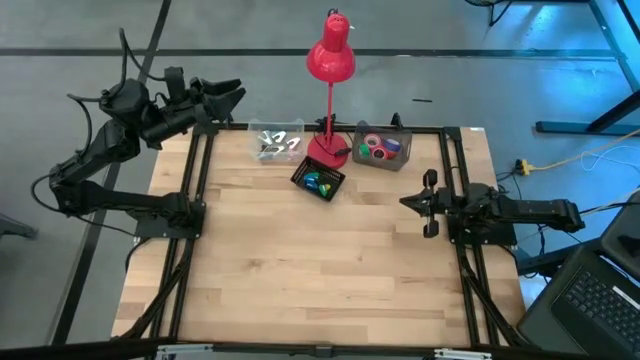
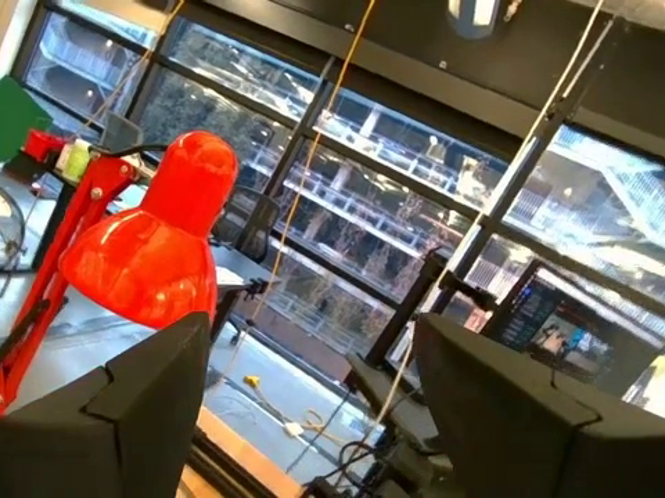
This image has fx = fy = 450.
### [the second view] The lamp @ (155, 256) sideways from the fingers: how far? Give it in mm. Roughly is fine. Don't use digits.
Left eighty-eight millimetres.

